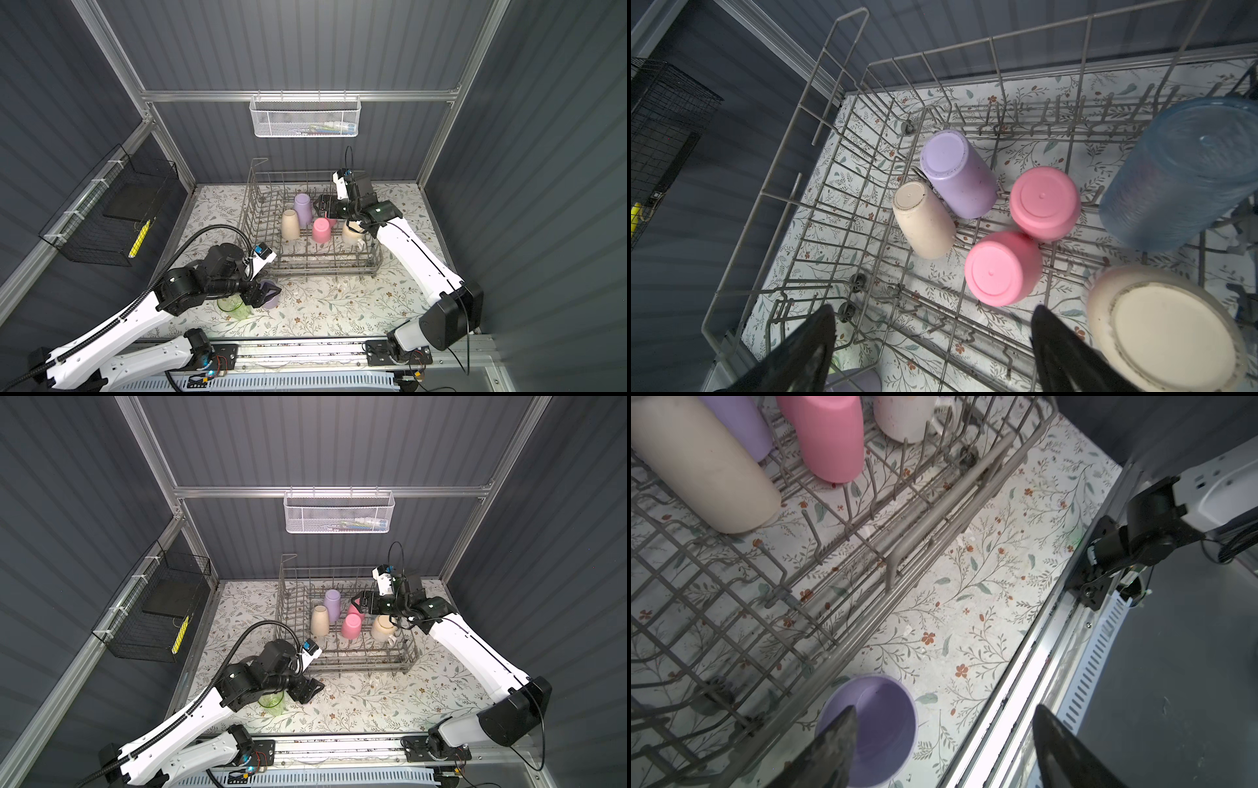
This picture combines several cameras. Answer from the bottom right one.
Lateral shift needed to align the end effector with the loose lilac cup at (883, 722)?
left by 2.8 in
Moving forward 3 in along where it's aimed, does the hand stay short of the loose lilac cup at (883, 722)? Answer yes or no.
yes
